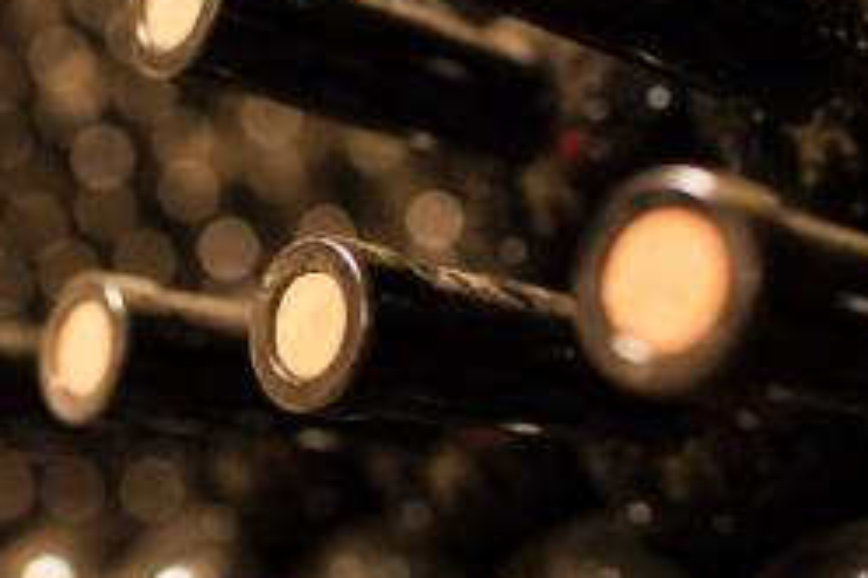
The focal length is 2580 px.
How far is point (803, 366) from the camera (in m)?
0.328
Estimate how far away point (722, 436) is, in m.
0.428
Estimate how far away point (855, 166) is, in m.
0.400
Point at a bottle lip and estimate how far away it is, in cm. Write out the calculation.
Position in the image: (708, 299)
Opposite edges: (642, 394), (712, 173)
Apparent size = sqrt((712 - 642)^2 + (394 - 173)^2) = 232 px
True size: about 2.9 cm
Depth = focal length * true size / apparent size = 2580 * 2.9 / 232 = 32.2 cm
